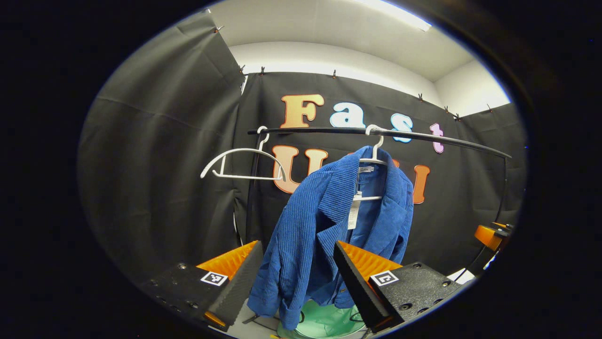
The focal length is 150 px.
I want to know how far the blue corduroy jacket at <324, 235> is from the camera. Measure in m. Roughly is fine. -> Approx. 0.24 metres.
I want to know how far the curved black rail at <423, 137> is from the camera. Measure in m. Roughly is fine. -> Approx. 0.26 metres.
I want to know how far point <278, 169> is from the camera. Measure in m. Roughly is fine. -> Approx. 0.92 metres.
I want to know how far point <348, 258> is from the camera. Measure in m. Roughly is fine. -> Approx. 0.10 metres.
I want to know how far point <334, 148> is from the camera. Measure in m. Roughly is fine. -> Approx. 0.88 metres.
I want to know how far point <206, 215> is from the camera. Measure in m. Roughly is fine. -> Approx. 0.72 metres.
